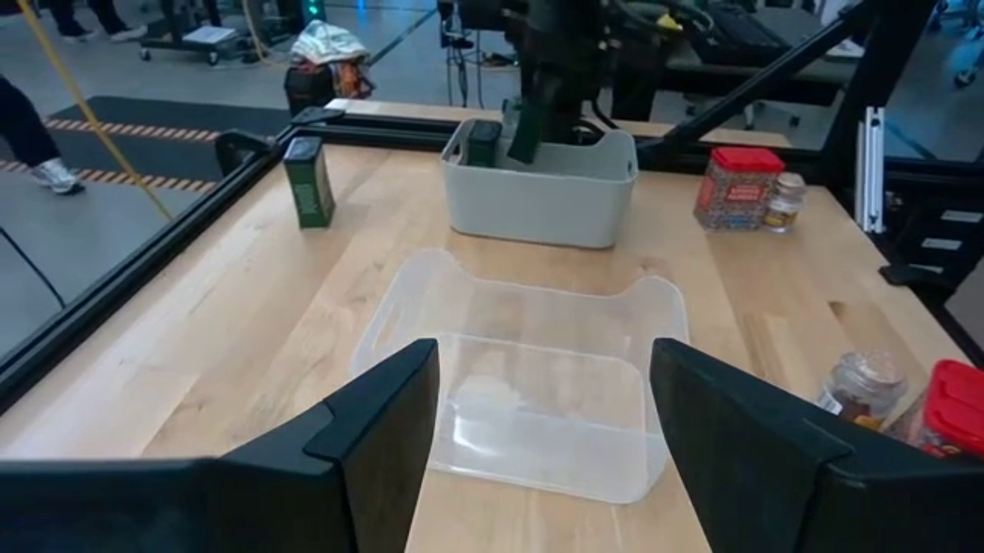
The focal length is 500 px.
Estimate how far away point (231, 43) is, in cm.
373.9
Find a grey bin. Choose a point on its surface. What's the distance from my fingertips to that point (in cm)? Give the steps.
Where the fingertips would meet: at (542, 368), depth ≈ 11.0 cm
Grey bin: at (551, 200), depth ≈ 48.2 cm
Forward = object depth - fingertip depth = 48.2 - 11.0 = 37.2 cm
Right of the fingertips ≈ 4.3 cm
Down from the fingertips ≈ -9.7 cm
Total distance = sqrt(forward^2 + right^2 + down^2) = sqrt(37.2^2 + 4.3^2 + (-9.7)^2) = 38.7 cm
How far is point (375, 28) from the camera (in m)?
4.378
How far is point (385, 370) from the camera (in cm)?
8.8
